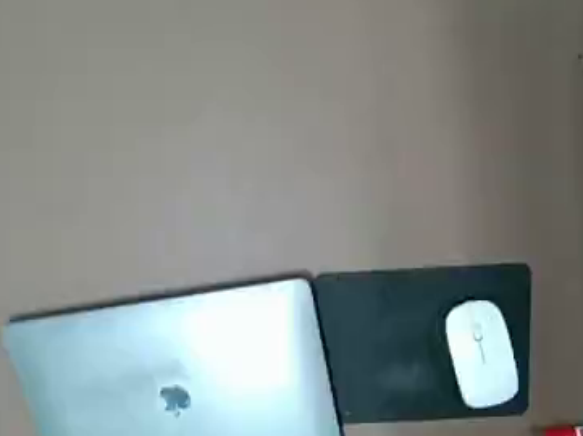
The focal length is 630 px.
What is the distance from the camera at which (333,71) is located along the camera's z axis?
0.561m

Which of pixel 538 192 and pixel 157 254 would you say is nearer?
pixel 538 192

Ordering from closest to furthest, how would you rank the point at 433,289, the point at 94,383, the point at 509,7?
the point at 509,7
the point at 433,289
the point at 94,383

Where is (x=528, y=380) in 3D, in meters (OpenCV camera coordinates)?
(0.239, 0.164, 0.599)

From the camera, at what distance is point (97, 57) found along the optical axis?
22.93 inches

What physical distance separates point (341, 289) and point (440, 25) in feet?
0.839

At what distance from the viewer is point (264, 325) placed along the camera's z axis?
1.990ft

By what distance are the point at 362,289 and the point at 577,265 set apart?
20.8cm

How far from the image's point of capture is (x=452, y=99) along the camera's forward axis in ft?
1.813

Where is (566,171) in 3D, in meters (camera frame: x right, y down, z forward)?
(0.252, -0.043, 0.553)

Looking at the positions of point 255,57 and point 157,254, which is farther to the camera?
point 157,254

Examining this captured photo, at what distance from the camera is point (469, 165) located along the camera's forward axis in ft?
1.847

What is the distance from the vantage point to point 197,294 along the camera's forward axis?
60.9 cm

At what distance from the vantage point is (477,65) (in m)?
0.544

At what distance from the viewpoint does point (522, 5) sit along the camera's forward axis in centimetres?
53.0

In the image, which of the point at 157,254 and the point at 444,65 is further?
the point at 157,254

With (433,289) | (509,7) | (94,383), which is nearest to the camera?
(509,7)

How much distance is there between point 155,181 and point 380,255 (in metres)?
0.218

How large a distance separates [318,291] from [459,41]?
0.857 ft

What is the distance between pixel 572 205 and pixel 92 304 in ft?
1.539

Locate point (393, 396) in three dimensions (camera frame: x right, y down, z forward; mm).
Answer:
(103, 181, 617)

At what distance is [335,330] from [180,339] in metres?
0.150

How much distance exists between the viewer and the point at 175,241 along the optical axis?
2.003 feet
